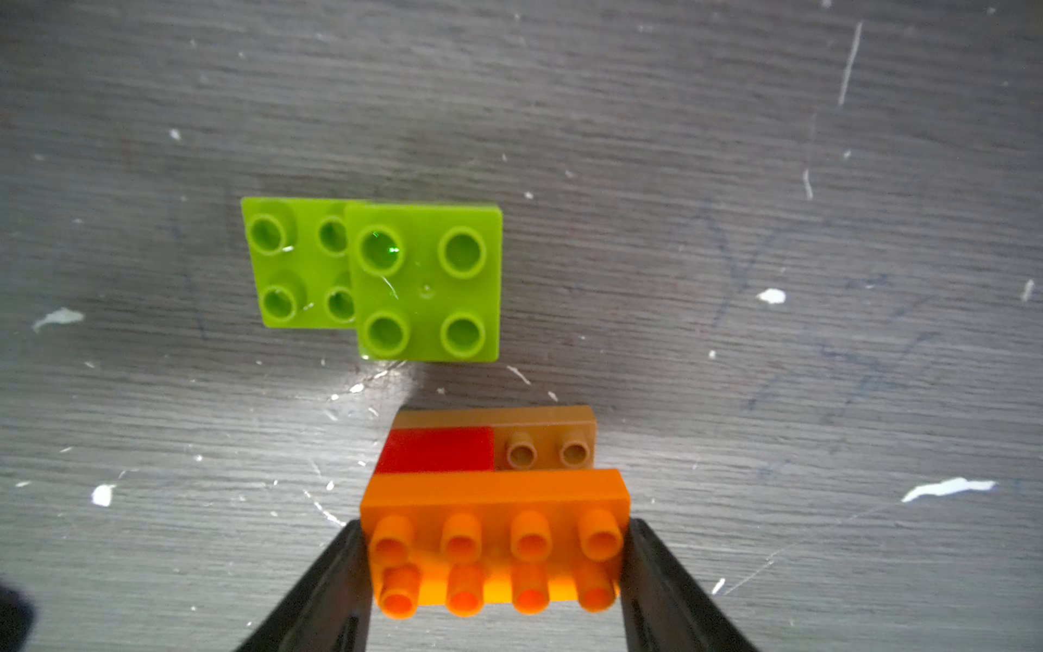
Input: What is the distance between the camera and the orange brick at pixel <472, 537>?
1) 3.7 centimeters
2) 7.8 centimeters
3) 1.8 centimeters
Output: 2) 7.8 centimeters
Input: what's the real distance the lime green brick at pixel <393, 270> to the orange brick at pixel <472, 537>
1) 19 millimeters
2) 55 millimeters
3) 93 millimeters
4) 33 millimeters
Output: 2) 55 millimeters
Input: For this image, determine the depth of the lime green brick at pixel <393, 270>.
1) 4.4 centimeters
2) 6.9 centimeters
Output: 2) 6.9 centimeters
